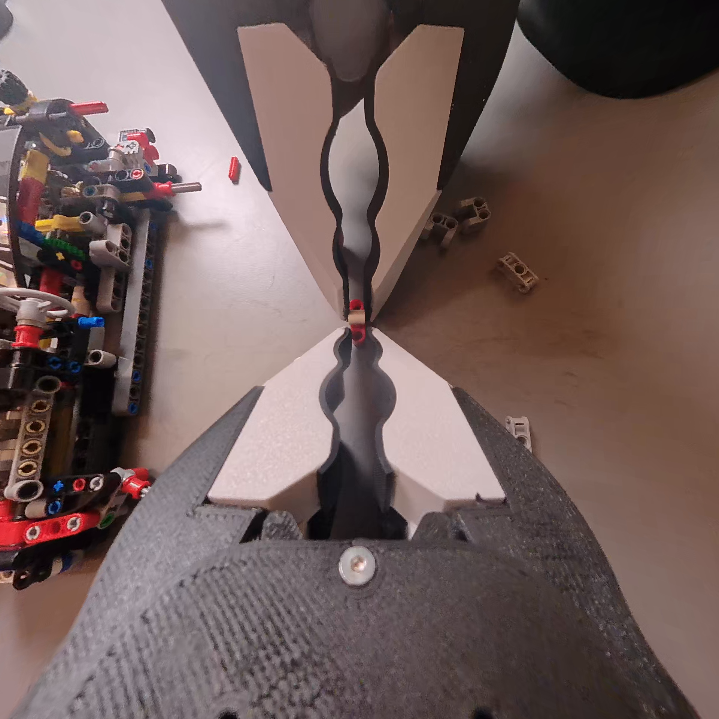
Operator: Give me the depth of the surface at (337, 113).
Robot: Approx. 97 mm
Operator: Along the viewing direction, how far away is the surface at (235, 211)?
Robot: Approx. 184 mm
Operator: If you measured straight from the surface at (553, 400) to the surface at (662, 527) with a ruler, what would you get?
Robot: Approx. 67 mm
